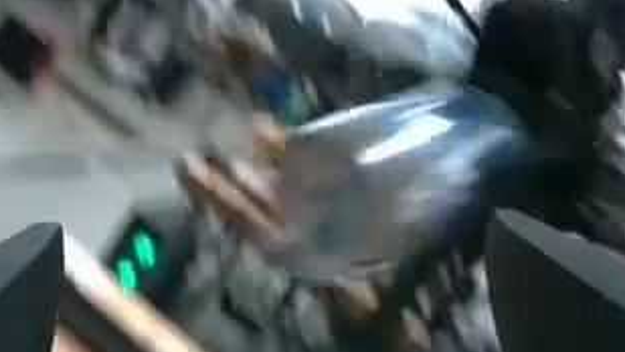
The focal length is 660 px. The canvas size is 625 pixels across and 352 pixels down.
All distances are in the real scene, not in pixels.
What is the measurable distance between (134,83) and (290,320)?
3086 millimetres

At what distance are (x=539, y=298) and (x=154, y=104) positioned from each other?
17.802 ft

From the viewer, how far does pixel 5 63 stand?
4.34 m

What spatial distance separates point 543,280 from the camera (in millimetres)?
91

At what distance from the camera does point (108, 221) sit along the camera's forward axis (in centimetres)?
344.3

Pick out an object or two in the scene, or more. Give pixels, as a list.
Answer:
- blue can (401,164)

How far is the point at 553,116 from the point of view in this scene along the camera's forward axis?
347 mm

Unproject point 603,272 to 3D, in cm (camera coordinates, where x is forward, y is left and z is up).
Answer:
(8.7, -3.4, -1.1)

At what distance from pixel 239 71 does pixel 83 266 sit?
4.62 m

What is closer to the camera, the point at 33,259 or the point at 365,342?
the point at 33,259

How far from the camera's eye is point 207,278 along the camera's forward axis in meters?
2.84

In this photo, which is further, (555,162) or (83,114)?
(83,114)

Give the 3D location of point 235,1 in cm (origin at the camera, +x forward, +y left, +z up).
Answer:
(521.1, 62.5, 141.4)

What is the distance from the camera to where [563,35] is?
0.36m

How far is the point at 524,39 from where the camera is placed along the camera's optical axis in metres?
0.36

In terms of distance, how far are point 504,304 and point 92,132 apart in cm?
476.6

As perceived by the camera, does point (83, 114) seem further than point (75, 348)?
Yes

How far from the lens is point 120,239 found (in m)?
2.37
